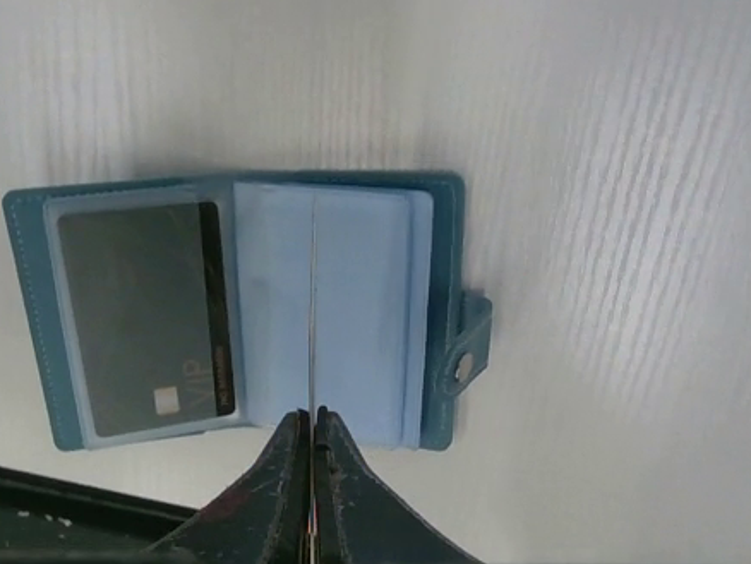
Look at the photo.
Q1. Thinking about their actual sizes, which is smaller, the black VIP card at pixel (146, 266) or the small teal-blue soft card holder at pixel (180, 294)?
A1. black VIP card

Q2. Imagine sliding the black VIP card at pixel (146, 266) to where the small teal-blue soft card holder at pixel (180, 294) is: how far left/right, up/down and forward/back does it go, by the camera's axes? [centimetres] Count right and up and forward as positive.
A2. (1.1, -0.9, 0.7)

